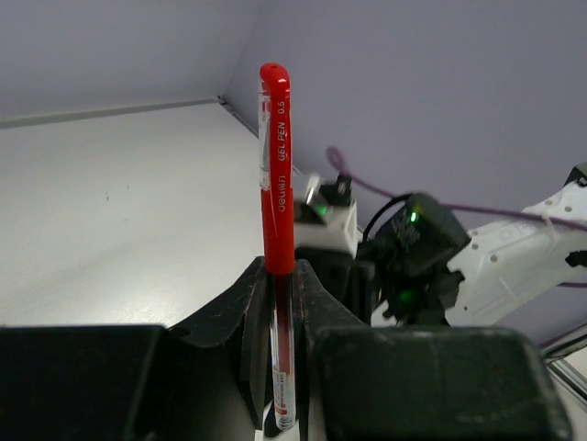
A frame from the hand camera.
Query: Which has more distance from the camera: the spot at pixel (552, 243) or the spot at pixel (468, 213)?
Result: the spot at pixel (468, 213)
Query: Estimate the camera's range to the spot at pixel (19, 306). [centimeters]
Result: 41.5 centimeters
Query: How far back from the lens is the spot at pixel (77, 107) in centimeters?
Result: 70.1 centimeters
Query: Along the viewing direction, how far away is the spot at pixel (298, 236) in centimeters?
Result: 27.9 centimeters
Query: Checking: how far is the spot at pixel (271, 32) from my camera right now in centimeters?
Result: 89.3 centimeters
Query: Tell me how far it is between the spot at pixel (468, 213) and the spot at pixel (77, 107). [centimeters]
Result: 84.7 centimeters
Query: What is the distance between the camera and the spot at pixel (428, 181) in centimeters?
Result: 81.7 centimeters
